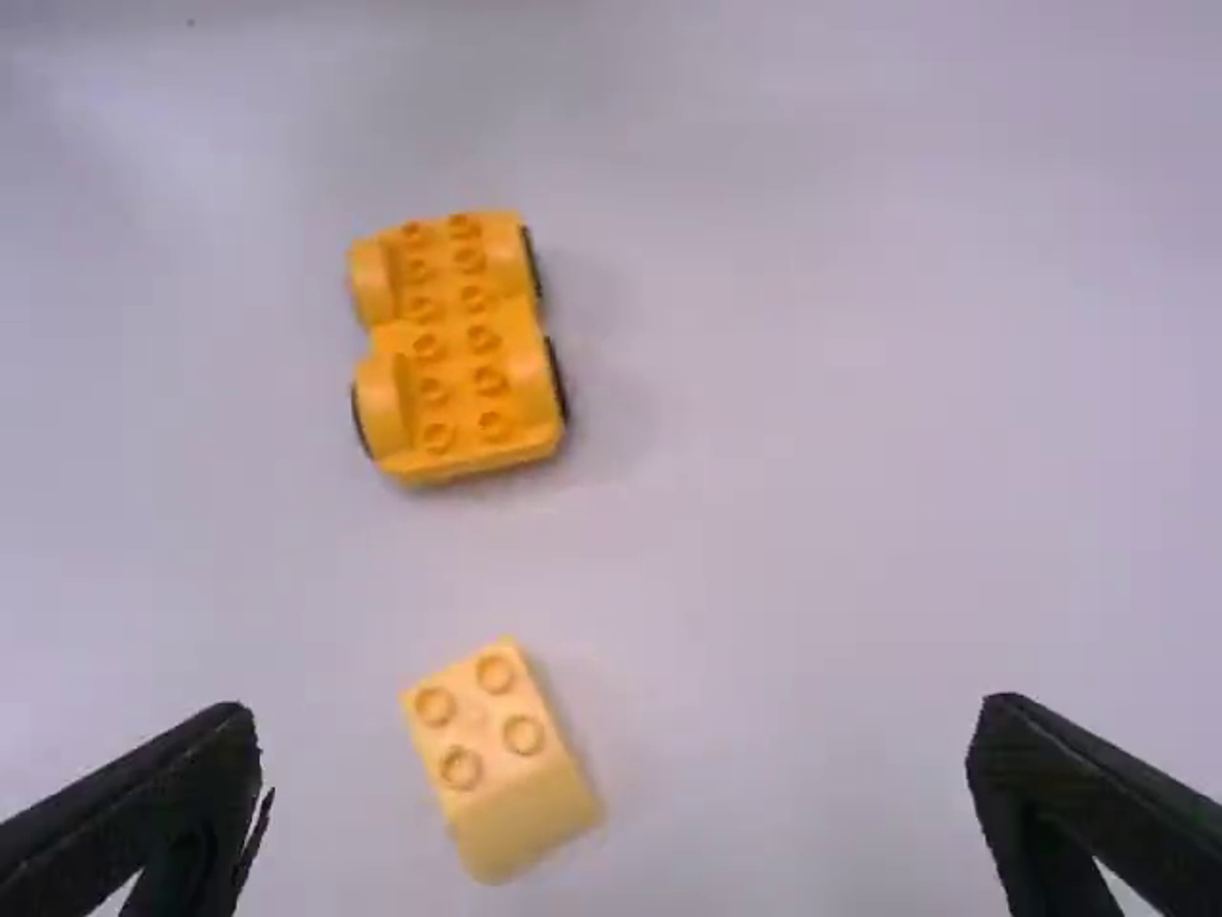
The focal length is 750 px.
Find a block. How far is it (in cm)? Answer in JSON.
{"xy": [516, 793], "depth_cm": 17.5}
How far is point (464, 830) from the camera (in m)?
0.17
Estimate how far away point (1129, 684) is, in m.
0.20
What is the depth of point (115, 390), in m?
0.26
